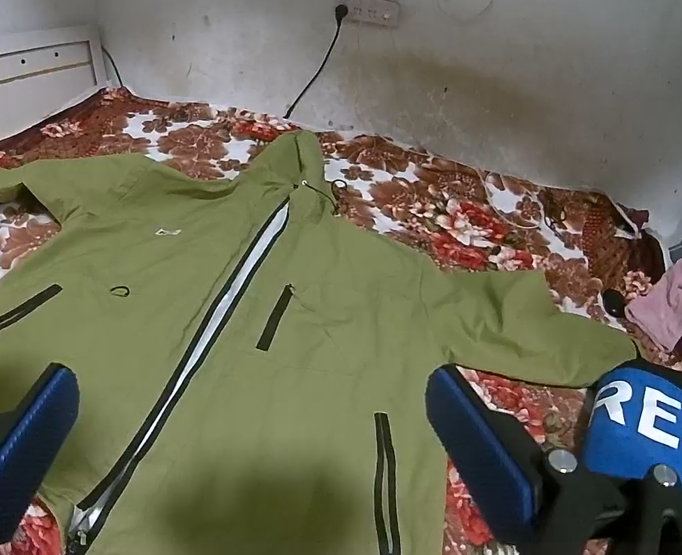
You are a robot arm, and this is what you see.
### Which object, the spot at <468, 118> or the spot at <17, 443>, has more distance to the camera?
The spot at <468, 118> is further.

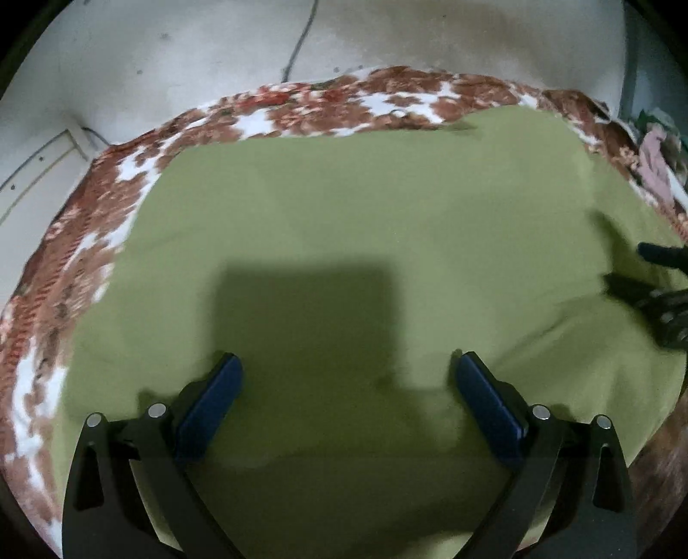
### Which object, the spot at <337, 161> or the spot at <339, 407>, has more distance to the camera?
The spot at <337, 161> is further.

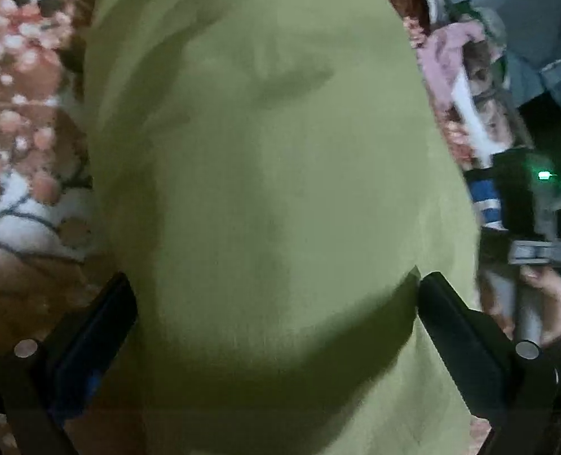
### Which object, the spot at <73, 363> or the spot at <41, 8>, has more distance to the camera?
The spot at <41, 8> is further.

